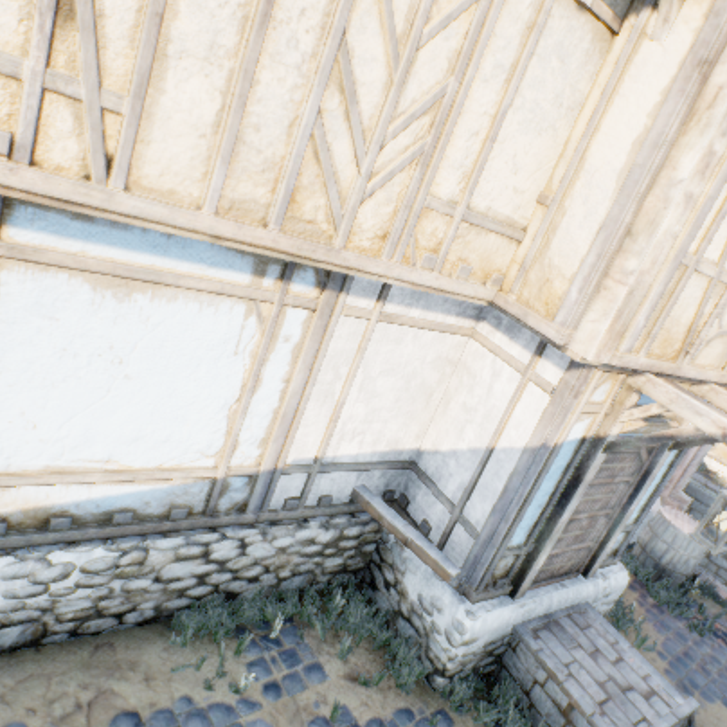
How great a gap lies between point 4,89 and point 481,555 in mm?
5366

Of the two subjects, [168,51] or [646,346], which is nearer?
[168,51]

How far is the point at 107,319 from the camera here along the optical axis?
4.37m

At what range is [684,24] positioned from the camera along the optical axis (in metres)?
4.09

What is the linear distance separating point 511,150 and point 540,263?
0.99 meters

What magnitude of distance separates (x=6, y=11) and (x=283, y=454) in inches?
157

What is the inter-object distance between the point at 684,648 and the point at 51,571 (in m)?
8.49

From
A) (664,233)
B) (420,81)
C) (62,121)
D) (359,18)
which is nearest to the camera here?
(62,121)

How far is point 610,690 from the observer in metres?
5.92

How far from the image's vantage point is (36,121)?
3.06 metres

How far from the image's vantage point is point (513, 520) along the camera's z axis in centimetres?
569

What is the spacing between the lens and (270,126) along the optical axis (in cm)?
365

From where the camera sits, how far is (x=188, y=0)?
10.3 feet

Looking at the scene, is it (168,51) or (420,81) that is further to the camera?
(420,81)

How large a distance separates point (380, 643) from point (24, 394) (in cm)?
437

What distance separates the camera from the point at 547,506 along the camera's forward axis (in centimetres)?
588

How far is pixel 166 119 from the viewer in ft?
11.0

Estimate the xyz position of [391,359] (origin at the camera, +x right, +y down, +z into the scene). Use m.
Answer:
(0.32, -0.04, 5.95)

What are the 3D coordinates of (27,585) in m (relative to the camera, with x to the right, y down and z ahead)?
(-2.67, 1.80, 4.91)

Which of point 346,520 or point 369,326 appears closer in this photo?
point 369,326

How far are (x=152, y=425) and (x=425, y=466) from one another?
3167 mm

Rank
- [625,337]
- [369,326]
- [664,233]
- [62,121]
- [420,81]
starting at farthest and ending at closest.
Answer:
[369,326] > [625,337] > [664,233] > [420,81] > [62,121]

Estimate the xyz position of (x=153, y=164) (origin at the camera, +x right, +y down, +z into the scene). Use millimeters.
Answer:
(-1184, -1140, 3447)
